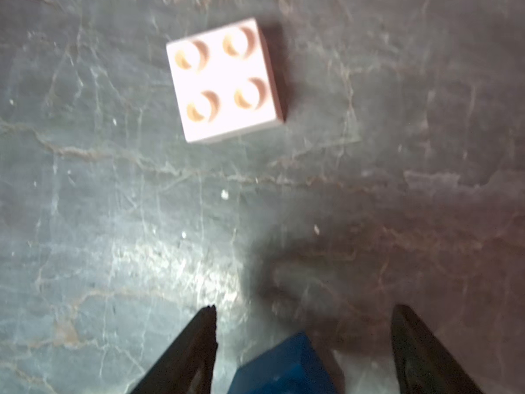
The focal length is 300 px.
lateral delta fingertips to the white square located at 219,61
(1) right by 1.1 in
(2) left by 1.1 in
(2)
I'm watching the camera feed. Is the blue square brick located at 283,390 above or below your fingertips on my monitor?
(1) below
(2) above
(1)
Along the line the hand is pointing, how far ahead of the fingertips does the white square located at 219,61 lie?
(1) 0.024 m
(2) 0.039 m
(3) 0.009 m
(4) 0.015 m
(2)
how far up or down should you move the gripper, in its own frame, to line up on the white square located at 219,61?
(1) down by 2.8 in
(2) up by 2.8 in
(2)
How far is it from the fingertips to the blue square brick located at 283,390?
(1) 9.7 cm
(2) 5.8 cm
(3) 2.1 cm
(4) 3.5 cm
(3)
